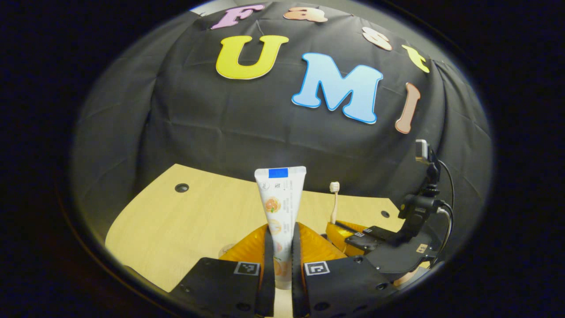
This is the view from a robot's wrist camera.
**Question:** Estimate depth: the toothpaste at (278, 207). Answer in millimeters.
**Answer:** The toothpaste at (278, 207) sits about 98 mm away.

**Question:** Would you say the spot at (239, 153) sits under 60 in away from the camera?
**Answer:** Yes.

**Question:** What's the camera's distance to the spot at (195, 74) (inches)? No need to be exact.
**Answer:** Depth: 21 in.

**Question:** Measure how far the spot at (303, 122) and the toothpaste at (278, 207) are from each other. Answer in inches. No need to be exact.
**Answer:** They're about 23 in apart.

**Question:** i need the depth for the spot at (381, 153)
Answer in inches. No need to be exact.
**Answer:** 25 in.

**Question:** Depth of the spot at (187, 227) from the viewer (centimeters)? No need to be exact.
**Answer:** Roughly 31 cm.

